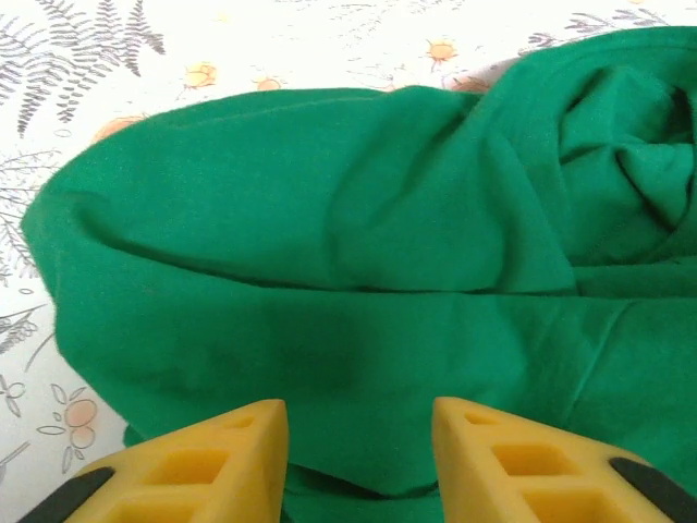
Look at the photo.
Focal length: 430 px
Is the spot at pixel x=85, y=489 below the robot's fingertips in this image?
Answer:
yes
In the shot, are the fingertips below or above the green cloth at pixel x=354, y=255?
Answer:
below
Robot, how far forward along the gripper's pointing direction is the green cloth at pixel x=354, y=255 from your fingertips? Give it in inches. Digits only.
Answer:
2.8
